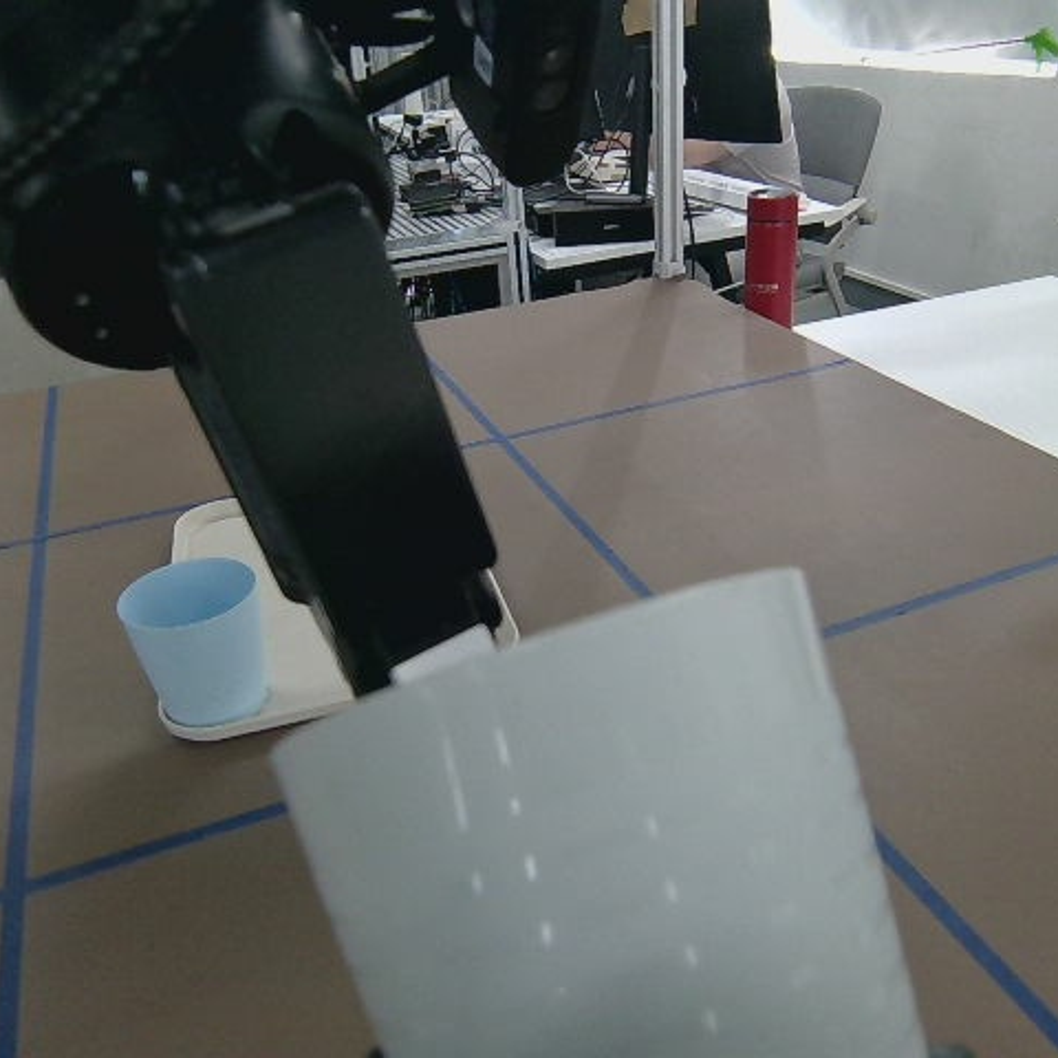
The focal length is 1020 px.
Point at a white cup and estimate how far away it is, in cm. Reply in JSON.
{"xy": [589, 843], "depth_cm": 12.6}
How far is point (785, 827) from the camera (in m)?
0.132
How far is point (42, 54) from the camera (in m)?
0.202
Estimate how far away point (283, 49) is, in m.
0.220
